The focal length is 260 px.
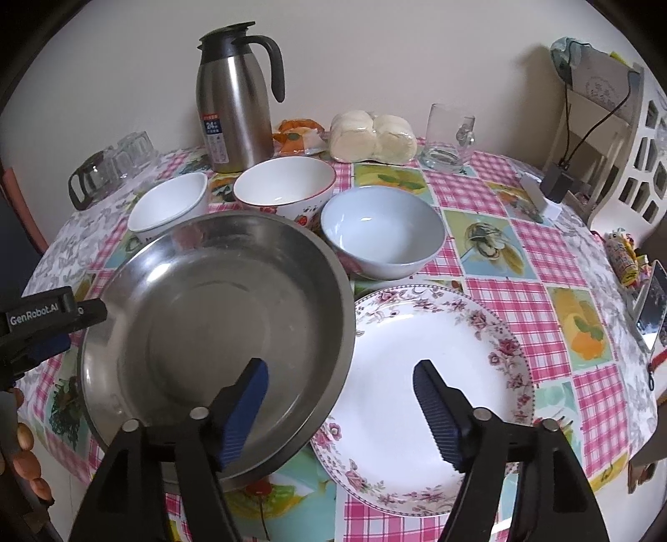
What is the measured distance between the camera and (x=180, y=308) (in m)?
0.193

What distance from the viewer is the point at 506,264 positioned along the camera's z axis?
0.263 metres

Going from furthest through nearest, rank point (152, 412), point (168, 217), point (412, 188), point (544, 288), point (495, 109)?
1. point (495, 109)
2. point (412, 188)
3. point (168, 217)
4. point (544, 288)
5. point (152, 412)

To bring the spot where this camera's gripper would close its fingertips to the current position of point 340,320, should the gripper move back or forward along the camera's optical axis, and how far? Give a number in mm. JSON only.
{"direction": "forward", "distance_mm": 27}

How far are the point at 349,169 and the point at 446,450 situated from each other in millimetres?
392

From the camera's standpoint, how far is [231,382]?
160 mm

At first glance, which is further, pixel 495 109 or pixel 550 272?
pixel 495 109

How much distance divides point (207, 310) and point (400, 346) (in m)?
0.162

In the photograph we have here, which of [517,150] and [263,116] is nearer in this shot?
[263,116]

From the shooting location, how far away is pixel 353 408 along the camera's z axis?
0.172 m

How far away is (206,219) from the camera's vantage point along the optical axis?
0.211 metres

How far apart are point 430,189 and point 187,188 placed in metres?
0.349

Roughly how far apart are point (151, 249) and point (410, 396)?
0.865 ft

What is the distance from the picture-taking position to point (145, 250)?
0.632 feet

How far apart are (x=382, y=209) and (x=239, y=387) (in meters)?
0.227

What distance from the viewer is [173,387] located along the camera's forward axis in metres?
0.153

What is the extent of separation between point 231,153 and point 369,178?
0.775 ft

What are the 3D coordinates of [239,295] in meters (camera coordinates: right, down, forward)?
(-0.082, 0.001, 0.202)

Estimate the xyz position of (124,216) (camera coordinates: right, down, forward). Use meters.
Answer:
(-0.392, -0.142, 0.332)

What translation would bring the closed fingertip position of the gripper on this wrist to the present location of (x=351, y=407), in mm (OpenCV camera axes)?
(9, 45, 43)

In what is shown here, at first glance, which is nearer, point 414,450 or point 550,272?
point 414,450

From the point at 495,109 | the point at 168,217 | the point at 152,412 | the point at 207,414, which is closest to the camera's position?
the point at 207,414

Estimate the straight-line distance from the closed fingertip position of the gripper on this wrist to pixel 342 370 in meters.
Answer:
0.009

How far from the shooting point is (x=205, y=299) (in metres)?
0.199

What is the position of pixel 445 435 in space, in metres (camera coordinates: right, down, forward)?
(0.036, 0.048, 0.072)

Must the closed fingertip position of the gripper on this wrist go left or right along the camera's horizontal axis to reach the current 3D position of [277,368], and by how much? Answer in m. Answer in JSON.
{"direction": "left", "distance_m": 0.043}

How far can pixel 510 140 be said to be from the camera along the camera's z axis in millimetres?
469
